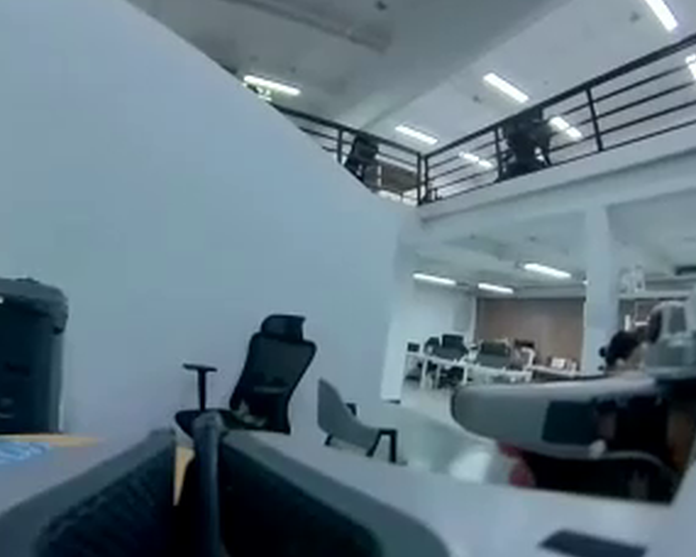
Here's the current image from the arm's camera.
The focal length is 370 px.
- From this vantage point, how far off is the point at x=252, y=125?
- Depth: 251.5cm.
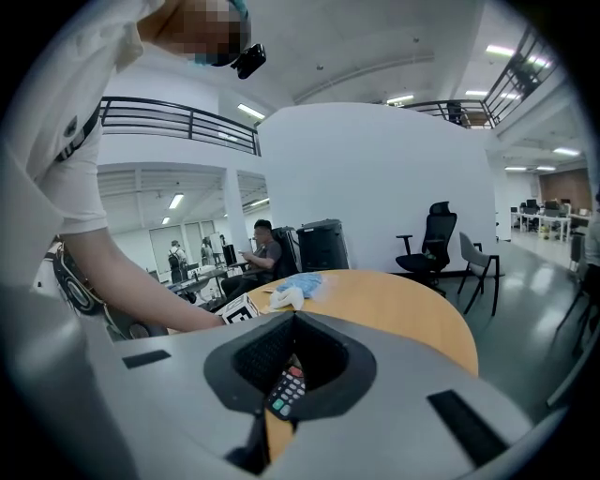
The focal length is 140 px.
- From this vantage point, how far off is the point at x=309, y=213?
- Depth: 242.9cm.
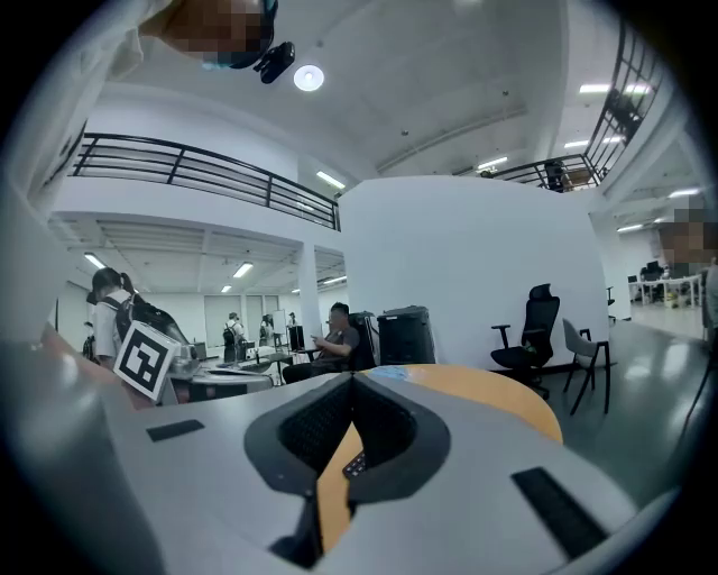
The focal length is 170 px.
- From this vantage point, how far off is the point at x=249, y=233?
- Depth: 210.0cm.
